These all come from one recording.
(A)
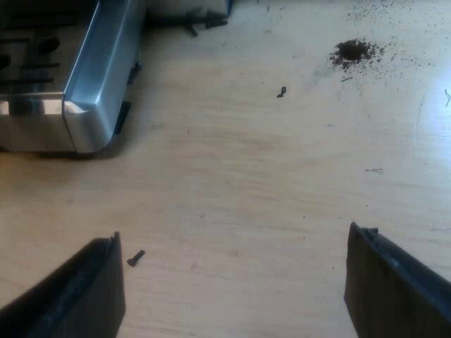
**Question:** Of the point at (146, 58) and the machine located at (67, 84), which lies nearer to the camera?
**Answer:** the machine located at (67, 84)

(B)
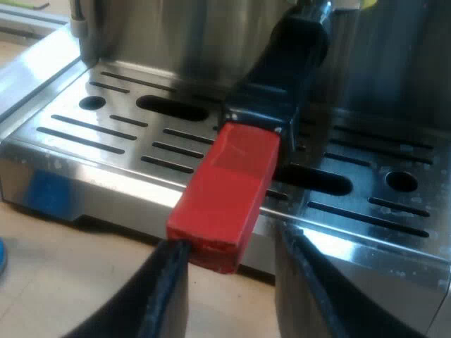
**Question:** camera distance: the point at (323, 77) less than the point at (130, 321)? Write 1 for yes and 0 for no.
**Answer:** 0

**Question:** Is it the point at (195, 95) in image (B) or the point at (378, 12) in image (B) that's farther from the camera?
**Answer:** the point at (195, 95) in image (B)

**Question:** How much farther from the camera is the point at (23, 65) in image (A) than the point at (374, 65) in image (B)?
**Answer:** 6.1 centimeters

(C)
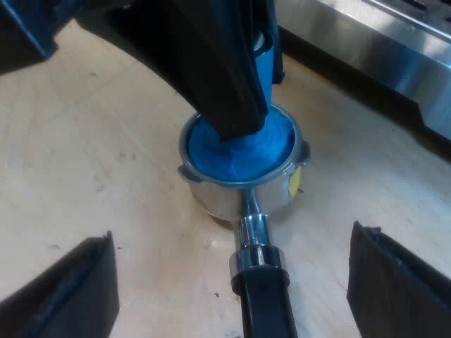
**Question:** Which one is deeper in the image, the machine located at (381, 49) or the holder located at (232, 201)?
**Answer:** the machine

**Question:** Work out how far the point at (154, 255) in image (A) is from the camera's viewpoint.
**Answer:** approx. 30.4 centimeters

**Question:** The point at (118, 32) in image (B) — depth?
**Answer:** approx. 31.8 centimeters

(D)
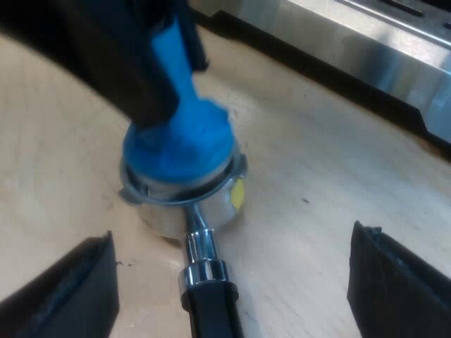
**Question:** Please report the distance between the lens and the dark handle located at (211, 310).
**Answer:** approx. 18.6 centimeters

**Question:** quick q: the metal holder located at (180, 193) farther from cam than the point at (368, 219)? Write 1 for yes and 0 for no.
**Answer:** 0

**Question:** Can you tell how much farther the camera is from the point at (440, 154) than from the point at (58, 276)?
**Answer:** approx. 16.9 centimeters

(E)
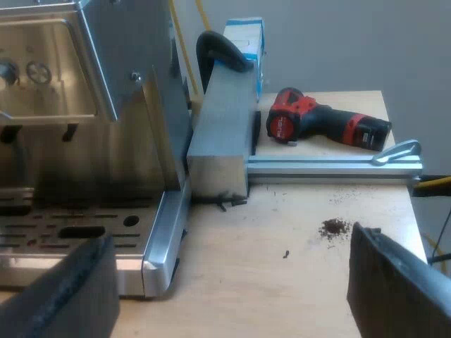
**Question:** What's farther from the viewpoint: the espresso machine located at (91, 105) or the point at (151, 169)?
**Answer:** the point at (151, 169)

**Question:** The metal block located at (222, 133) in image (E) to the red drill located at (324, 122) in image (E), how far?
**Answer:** approx. 18.5 centimeters

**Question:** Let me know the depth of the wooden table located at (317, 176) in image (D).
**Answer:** approx. 25.0 centimeters

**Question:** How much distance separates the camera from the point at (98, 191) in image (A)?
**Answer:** approx. 33.9 centimeters

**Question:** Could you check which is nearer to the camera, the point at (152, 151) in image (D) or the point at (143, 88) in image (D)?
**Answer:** the point at (143, 88) in image (D)

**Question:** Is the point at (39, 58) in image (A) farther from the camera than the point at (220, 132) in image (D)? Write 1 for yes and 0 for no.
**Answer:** 1

